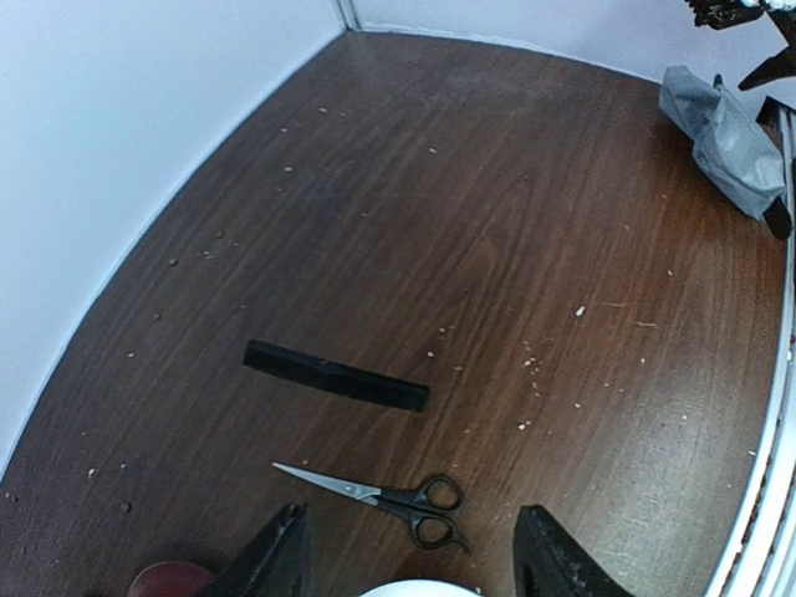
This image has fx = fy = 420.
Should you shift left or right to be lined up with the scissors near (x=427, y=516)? right
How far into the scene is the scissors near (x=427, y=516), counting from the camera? about 27cm
